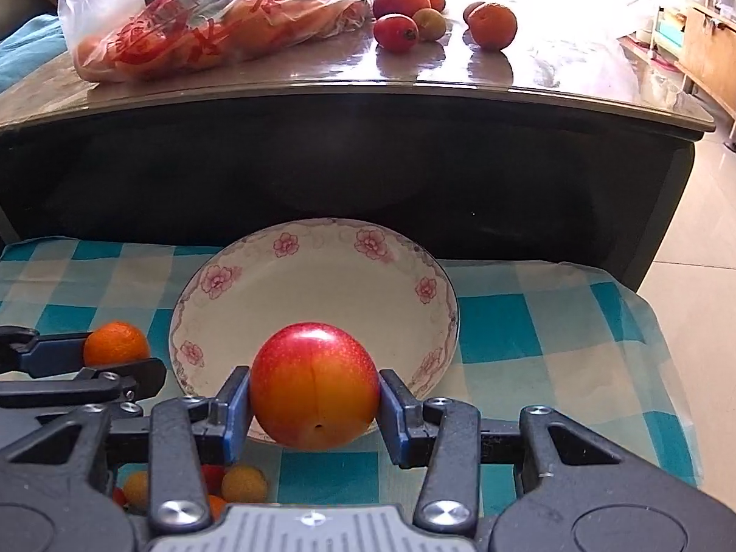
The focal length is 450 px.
If I want to set a napkin beside the yellowish fruit at [245, 483] on the side away from the small orange at [113, 343], which side of the yellowish fruit at [245, 483] is that in the image, right or left?
Answer:
right
If this photo were rotated 180 degrees, which side would the small orange at [113, 343] be on, left or right?
Answer:
right
To centre the yellowish fruit at [245, 483] in a zoomed-in view, which direction should the image itself be dragged, left or right?
Answer:
right
